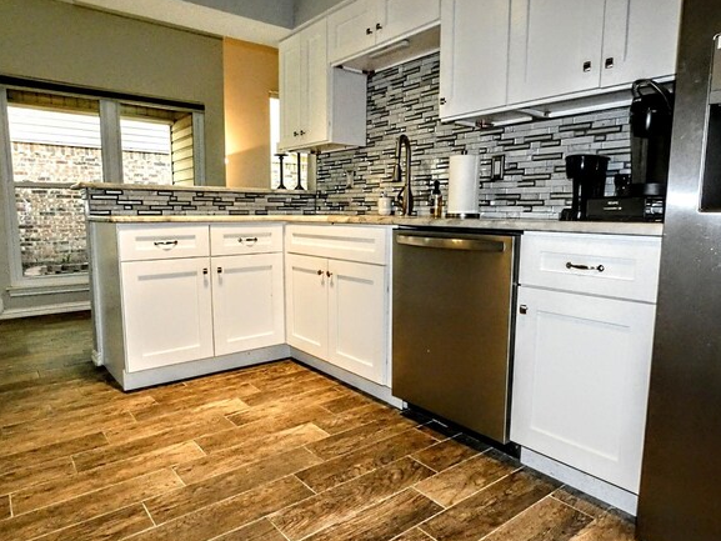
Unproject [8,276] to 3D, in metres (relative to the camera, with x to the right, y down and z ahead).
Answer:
(-3.07, 0.05, 4.15)

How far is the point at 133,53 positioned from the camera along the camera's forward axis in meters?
4.55

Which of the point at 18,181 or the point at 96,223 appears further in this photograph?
the point at 18,181

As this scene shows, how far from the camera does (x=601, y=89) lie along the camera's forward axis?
1729 mm

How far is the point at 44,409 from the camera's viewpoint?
224cm

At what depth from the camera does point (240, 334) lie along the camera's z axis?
110 inches

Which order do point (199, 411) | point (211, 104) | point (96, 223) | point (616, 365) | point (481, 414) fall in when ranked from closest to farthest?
point (616, 365), point (481, 414), point (199, 411), point (96, 223), point (211, 104)

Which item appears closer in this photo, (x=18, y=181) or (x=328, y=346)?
(x=328, y=346)

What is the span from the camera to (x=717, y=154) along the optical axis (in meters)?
1.16

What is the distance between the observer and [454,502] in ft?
5.07

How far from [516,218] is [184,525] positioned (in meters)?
1.84

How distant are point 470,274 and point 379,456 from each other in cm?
78

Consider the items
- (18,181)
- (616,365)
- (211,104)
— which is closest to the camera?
(616,365)

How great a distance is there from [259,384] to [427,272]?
1182 mm

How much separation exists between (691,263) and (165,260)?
2.23 metres

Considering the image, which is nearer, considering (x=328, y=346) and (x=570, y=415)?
(x=570, y=415)

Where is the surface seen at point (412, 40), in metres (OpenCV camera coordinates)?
(0.27, -1.19, 2.50)

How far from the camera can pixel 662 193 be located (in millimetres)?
1445

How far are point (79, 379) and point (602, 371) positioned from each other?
2.60 meters

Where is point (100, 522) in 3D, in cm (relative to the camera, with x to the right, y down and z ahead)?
(-78, 76, 143)

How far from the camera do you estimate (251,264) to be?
2.78 metres

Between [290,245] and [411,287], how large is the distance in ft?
3.36

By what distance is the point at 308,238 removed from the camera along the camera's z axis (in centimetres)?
271
